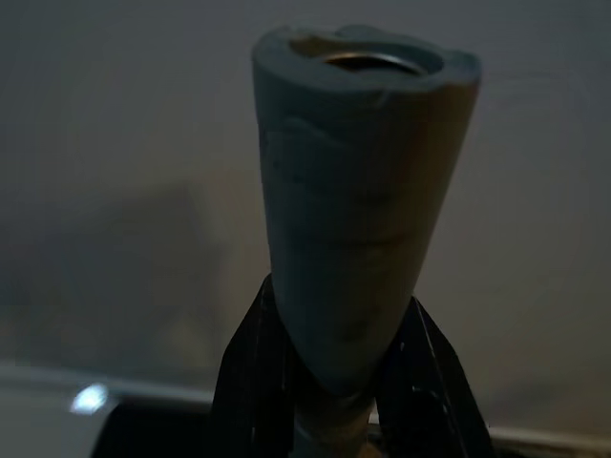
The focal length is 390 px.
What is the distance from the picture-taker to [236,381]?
0.063m

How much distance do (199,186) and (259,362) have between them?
186 millimetres

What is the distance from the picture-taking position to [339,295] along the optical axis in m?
0.060

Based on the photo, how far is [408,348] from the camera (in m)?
0.067

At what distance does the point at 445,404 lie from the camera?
6.3cm

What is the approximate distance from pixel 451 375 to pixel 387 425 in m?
0.014

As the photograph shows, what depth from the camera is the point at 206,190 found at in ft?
0.772

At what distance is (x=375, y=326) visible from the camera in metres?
0.066

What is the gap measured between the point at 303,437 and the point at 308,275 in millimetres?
46

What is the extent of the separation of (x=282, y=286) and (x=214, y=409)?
0.073 ft

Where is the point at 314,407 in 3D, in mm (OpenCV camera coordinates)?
(1, 36, 77)

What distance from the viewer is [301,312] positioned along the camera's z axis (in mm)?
65

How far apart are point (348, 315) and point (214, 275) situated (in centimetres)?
23.8

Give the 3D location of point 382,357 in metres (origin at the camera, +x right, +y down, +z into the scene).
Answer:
(0.014, 0.024, 0.072)

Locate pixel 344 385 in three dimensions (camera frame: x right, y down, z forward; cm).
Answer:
(0.7, 3.0, 7.3)

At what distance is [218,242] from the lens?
26.4 cm

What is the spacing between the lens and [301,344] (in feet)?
0.225

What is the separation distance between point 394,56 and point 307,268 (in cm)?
3.8
